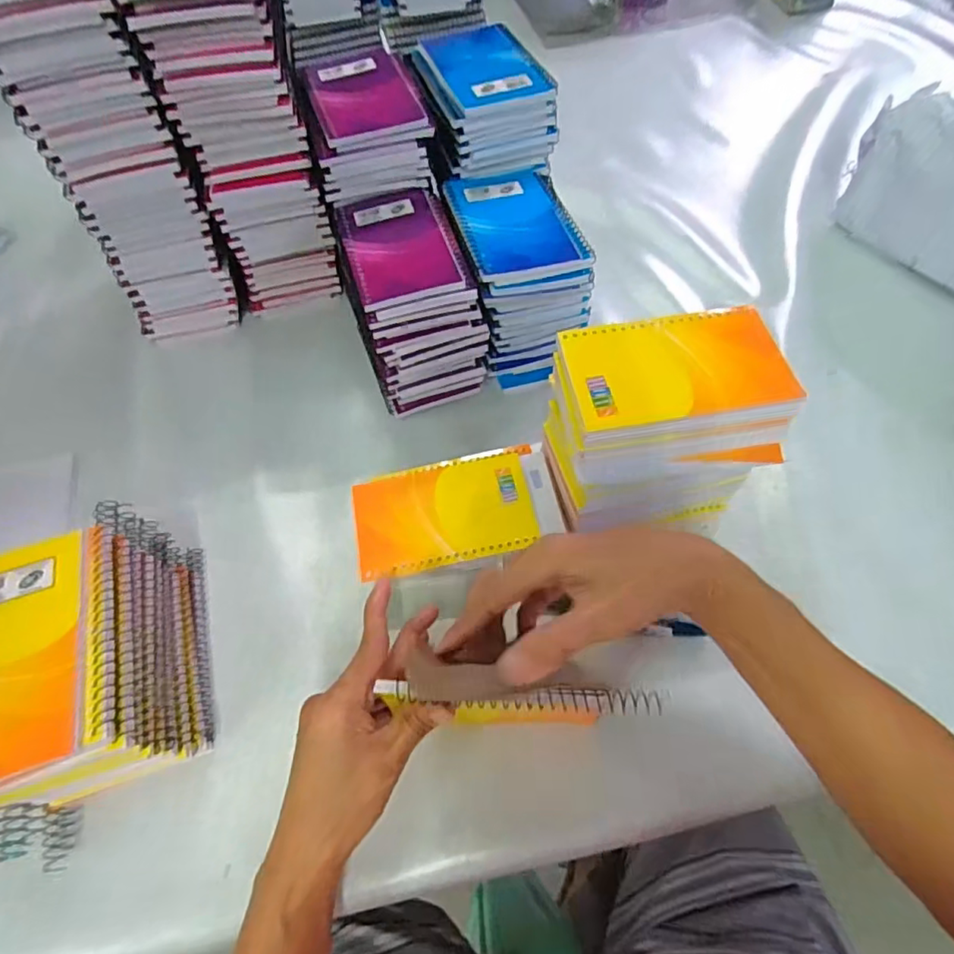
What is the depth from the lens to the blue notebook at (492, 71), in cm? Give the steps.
Opposite edges: (411, 53), (556, 96)
Real size across the line of sight ≈ 13.3 cm
Size in pixels = √((556 - 411)² + (96 - 53)²) = 151 px
Focal length ≈ 580 px
Depth = focal length × real size / size in pixels = 580 × 13.3 / 151 = 51.1 cm
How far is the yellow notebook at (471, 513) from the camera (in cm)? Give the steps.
Opposite edges: (355, 537), (554, 492)
Real size across the line of sight ≈ 15.3 cm
Size in pixels = √((554 - 355)² + (537 - 492)²) = 204 px
Depth = focal length × real size / size in pixels = 580 × 15.3 / 204 = 43.5 cm
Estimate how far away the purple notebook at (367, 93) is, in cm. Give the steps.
Opposite edges: (315, 115), (417, 89)
Real size across the line of sight ≈ 8.9 cm
Size in pixels = √((417 - 315)² + (115 - 89)²) = 105 px
Depth = focal length × real size / size in pixels = 580 × 8.9 / 105 = 49.2 cm
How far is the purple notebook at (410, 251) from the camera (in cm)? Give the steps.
Opposite edges: (346, 263), (453, 232)
Real size across the line of sight ≈ 9.2 cm
Size in pixels = √((453 - 346)² + (263 - 232)²) = 111 px
Depth = focal length × real size / size in pixels = 580 × 9.2 / 111 = 48.1 cm
